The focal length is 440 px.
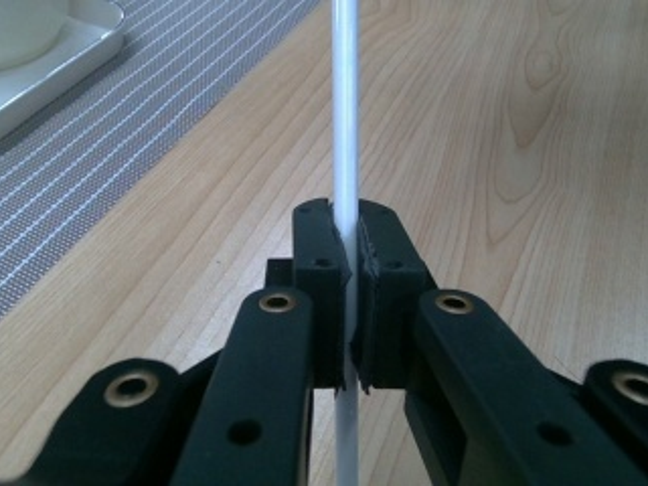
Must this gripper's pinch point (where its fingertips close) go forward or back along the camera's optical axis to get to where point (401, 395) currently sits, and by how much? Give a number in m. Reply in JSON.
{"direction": "forward", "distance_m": 0.049}

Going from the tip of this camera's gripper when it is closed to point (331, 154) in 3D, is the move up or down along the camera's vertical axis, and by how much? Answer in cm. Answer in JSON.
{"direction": "up", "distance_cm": 4.9}

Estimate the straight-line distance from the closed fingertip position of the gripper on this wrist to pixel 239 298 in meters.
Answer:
0.085

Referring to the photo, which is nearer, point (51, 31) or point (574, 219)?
point (574, 219)

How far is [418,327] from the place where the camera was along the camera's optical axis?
76 millimetres

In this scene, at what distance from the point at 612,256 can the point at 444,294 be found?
0.160 m

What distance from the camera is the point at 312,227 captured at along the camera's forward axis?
9.6cm

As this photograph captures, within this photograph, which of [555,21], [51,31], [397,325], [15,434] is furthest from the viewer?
[555,21]

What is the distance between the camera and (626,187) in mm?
222

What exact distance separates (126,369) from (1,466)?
13.0cm

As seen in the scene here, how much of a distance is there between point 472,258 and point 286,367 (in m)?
0.153

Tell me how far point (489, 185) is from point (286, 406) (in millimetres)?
194

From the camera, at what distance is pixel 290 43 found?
0.295m

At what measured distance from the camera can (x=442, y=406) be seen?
0.074 m

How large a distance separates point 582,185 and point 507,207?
43 millimetres

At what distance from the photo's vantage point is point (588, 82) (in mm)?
271

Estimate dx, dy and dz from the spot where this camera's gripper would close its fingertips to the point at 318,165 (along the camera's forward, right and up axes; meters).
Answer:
(0.116, -0.010, 0.042)

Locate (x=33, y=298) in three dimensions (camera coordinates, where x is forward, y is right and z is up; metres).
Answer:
(0.181, -0.123, -0.023)

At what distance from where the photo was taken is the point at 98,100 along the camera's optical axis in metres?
0.256

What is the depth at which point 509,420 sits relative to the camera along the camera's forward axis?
0.053m

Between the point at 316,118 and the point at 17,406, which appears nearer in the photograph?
the point at 17,406

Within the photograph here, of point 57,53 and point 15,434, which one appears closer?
point 15,434

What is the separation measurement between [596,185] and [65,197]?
263mm

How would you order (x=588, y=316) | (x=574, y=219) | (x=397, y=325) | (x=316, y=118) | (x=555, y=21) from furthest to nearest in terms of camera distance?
(x=555, y=21) → (x=316, y=118) → (x=574, y=219) → (x=588, y=316) → (x=397, y=325)

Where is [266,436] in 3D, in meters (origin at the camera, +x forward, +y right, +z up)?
(0.050, -0.007, -0.022)

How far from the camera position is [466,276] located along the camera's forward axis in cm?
19.1

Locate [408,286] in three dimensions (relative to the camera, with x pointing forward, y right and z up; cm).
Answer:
(8.1, 1.5, -0.8)
